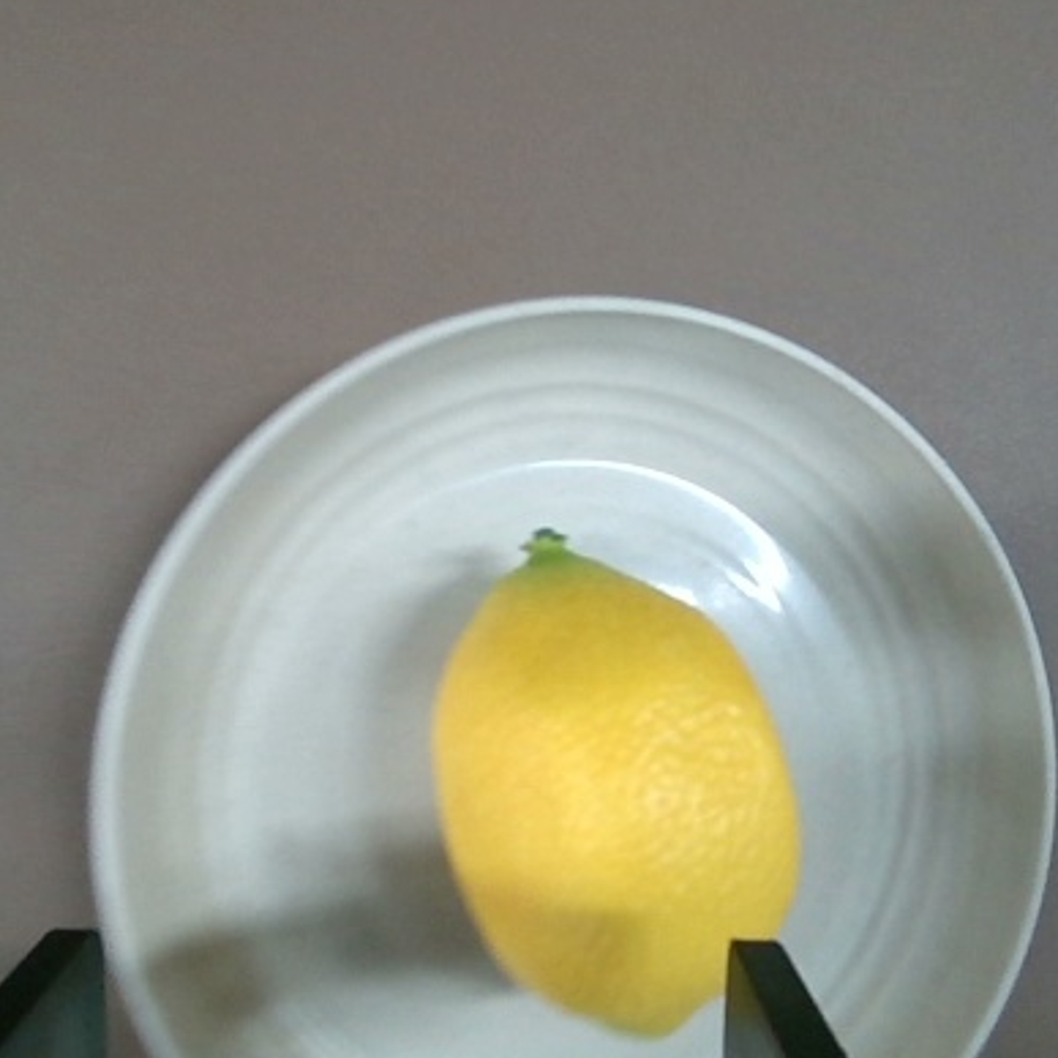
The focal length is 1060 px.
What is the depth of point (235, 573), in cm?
20.5
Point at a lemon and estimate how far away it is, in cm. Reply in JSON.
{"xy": [617, 797], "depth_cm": 17.0}
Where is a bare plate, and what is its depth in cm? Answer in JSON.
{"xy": [314, 993], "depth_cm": 21.0}
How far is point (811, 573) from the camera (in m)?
0.23
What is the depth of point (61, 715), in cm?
21.4
